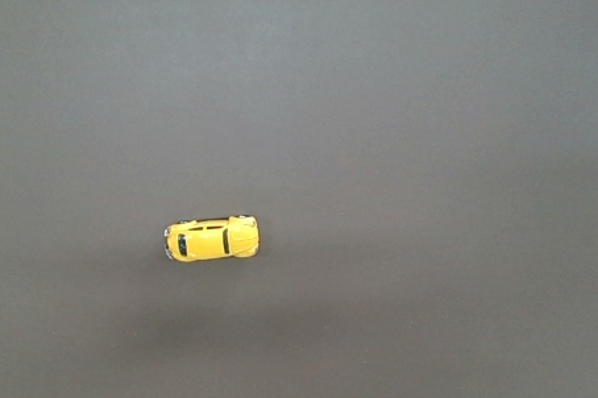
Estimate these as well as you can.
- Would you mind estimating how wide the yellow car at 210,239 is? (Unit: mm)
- about 46 mm
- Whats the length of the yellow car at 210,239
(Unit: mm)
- about 108 mm
